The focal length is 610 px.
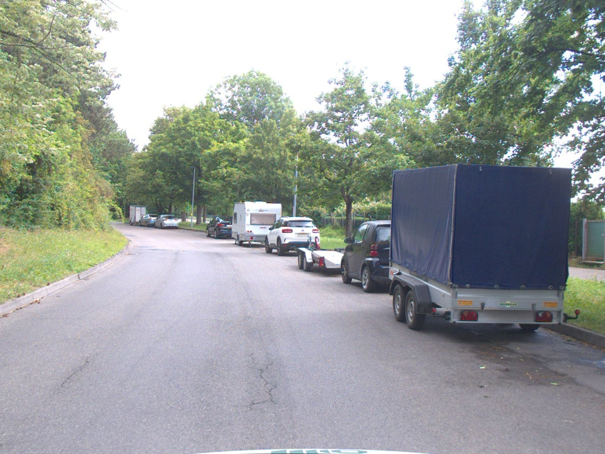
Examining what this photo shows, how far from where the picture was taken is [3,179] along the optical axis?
17513 mm

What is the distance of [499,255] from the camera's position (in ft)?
26.5

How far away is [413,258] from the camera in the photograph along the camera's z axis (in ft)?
32.6

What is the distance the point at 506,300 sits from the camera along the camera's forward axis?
8.16 meters

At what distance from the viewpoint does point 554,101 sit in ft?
37.6

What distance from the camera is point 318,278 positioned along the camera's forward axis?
1683 cm

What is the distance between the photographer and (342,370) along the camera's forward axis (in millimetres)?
6472

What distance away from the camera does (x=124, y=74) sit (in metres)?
12.7

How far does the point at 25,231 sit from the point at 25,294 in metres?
10.3

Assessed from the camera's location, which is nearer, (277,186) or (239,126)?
(277,186)

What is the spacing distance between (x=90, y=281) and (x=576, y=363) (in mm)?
12102

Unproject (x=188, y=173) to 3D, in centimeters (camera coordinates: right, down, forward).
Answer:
(-1283, -569, 6848)

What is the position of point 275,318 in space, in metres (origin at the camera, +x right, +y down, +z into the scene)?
(-0.43, 1.40, 9.78)

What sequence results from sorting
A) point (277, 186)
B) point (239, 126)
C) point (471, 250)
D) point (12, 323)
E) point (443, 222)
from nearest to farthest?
1. point (471, 250)
2. point (443, 222)
3. point (12, 323)
4. point (277, 186)
5. point (239, 126)

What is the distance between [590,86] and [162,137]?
60.3m

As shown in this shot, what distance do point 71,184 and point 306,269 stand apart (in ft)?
42.7

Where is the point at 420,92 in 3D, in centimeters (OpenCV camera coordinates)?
(461, -500, 2399)

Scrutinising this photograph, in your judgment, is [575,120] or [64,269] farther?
[64,269]

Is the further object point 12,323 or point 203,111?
point 203,111

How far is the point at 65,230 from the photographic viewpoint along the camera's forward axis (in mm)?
25370

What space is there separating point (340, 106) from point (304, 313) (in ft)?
62.2

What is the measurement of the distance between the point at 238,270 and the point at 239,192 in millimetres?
26440

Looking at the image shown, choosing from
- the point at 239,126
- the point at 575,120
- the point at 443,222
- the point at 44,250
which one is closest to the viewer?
the point at 443,222
